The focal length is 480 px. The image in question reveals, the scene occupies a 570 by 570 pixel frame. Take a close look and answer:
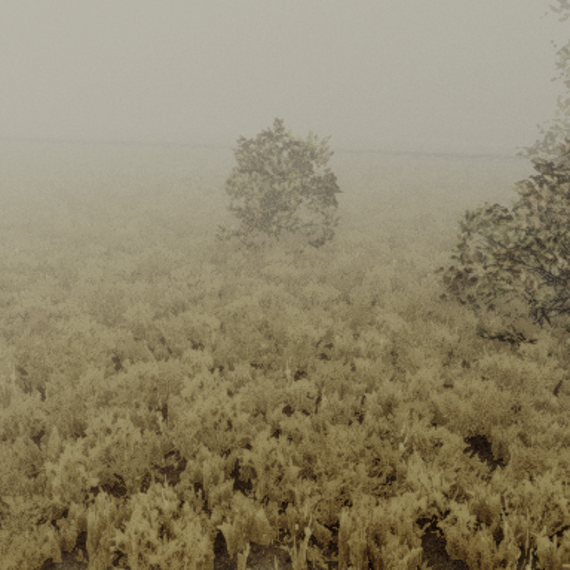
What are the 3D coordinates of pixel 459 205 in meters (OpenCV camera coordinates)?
(6.88, -3.14, 19.11)

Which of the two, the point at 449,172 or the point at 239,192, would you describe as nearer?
the point at 239,192

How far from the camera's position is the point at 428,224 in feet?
47.5

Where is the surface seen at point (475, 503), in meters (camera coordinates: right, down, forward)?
(1.83, 2.11, 4.62)

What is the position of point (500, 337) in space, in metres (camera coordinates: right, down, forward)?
(3.44, 0.84, 7.70)

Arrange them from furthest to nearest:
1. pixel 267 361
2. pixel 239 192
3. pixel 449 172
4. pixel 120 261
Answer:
pixel 449 172 > pixel 239 192 > pixel 120 261 > pixel 267 361

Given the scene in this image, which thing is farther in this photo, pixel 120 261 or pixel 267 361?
pixel 120 261

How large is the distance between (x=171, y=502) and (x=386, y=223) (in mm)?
12872

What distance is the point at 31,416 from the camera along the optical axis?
534 centimetres

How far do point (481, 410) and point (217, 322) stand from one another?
12.9 feet

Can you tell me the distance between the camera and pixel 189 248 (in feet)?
39.5

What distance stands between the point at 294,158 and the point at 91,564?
9880 mm

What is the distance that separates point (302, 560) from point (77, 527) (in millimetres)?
2064

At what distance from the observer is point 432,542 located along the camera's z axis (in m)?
4.46

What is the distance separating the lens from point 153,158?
96.2 feet

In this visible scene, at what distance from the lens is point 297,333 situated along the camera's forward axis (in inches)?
286

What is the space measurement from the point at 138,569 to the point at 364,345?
463 cm

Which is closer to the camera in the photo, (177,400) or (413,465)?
(413,465)

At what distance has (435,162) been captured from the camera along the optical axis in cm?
3432

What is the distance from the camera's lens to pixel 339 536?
4.10 m

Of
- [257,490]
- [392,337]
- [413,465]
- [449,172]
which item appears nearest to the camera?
[257,490]

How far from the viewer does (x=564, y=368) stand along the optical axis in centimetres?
753
